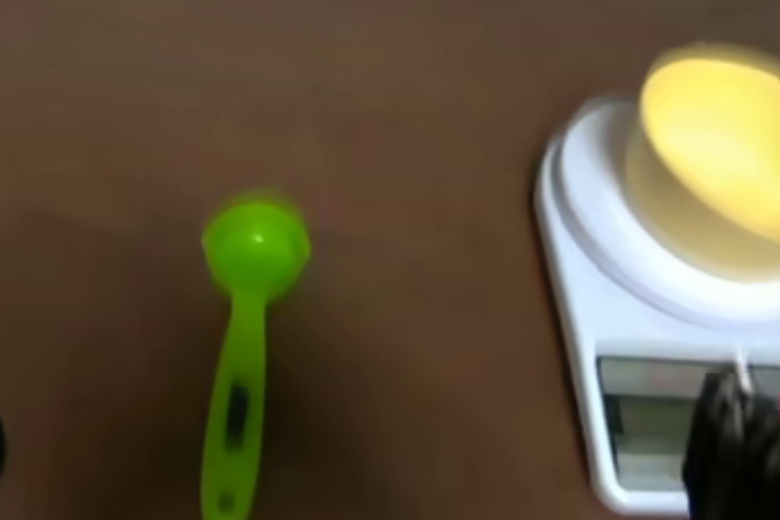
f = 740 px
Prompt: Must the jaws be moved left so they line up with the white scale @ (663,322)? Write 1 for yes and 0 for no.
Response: 0

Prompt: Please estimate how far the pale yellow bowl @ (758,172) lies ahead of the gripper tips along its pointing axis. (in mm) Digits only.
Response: 269

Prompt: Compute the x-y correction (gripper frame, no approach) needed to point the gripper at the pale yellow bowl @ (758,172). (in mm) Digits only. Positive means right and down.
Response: [212, 98]

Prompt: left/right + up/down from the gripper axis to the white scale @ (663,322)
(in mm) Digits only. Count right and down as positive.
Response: [146, 142]

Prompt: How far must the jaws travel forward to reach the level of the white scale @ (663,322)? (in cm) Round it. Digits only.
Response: 20

